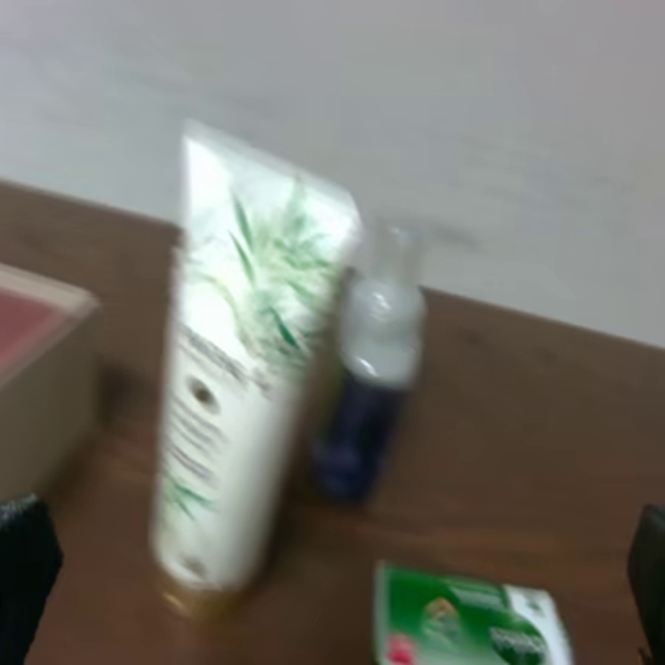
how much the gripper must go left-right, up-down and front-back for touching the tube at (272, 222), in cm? I can touch the tube at (272, 222) with my fingertips by moving 2 cm left, 2 cm up and 11 cm forward.
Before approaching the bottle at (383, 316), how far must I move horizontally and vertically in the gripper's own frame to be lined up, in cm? The in-plane displacement from the gripper axis to the bottle at (383, 316) amounts to 2 cm right and 5 cm down.
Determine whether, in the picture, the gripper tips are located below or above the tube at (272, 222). In the picture, the gripper tips are below the tube at (272, 222).
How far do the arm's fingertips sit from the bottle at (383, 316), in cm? From the fingertips, the distance to the bottle at (383, 316) comes to 22 cm.
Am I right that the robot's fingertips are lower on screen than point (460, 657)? No.
